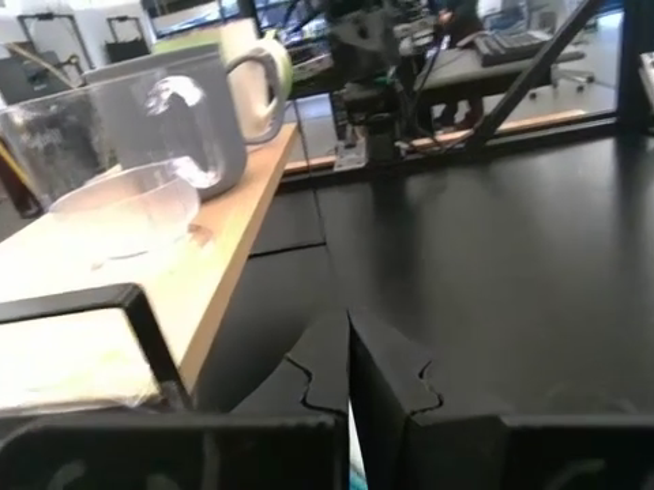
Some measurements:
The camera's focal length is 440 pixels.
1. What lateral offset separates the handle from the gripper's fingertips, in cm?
4.6 left
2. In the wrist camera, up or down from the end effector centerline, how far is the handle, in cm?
7.8 up
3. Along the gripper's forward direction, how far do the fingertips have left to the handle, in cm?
24.9
